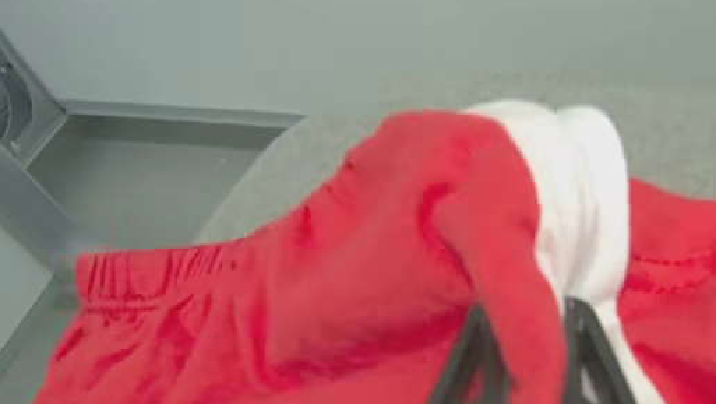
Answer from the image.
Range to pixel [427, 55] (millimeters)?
645 millimeters, roughly.
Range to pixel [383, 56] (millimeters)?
670 millimeters, roughly.
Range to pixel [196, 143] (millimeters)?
816 millimeters, roughly.
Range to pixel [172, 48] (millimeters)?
765 millimeters, roughly.
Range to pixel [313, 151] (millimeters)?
299 millimeters, roughly.
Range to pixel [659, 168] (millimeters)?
225 millimeters, roughly.
